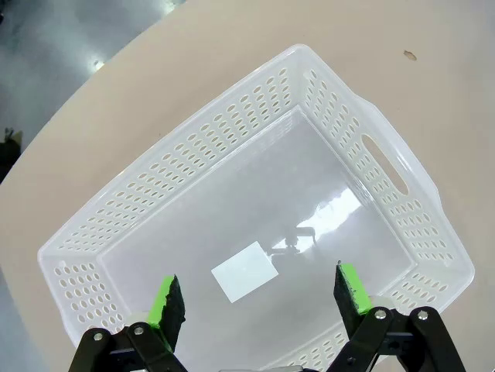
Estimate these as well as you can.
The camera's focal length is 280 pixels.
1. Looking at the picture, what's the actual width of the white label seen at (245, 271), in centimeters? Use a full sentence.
The width of the white label seen at (245, 271) is 3.6 cm.
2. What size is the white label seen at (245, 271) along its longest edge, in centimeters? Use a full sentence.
End to end, the white label seen at (245, 271) spans about 5.1 cm.
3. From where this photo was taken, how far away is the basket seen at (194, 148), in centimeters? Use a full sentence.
From where the picture was taken, the basket seen at (194, 148) is about 21.4 cm away.
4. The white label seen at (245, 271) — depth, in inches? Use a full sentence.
The depth of the white label seen at (245, 271) is 9.4 in.
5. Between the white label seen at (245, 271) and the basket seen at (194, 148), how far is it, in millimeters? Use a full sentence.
Measured point to point, the basket seen at (194, 148) and the white label seen at (245, 271) are 113 mm apart.
